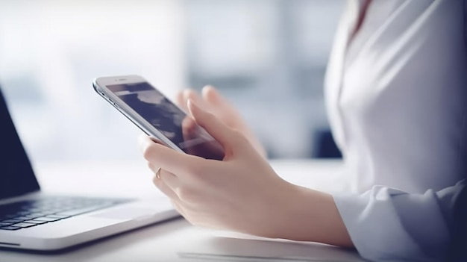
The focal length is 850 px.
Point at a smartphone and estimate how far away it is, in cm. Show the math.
Position in the image: (157, 116)
Endpoints: (95, 78), (222, 157)
Size in the image = sqrt((222 - 95)**2 + (157 - 78)**2) = 150 px
Real size ~ 11.5 cm
Distance = focal length * real size / size in the image = 850 * 11.5 / 150 = 65.2 cm
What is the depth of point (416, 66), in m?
0.691
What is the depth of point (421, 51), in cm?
68.8
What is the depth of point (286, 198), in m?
0.611
